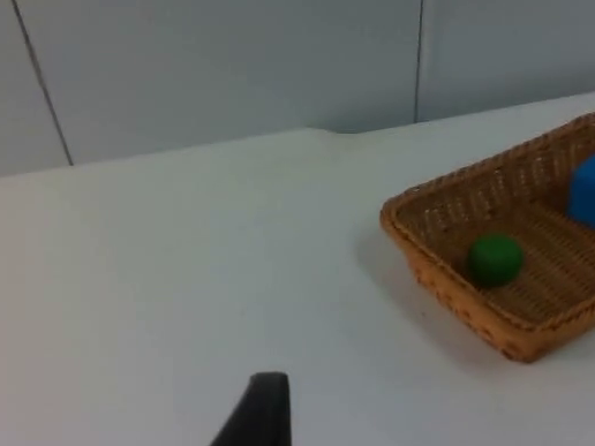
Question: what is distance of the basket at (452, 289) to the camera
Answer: It's roughly 53cm from the lens.

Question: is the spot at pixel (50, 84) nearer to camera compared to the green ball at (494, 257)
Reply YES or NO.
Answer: NO

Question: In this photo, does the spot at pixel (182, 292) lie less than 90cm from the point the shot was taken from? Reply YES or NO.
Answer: YES

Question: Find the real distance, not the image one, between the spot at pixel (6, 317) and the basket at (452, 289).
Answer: approx 38cm

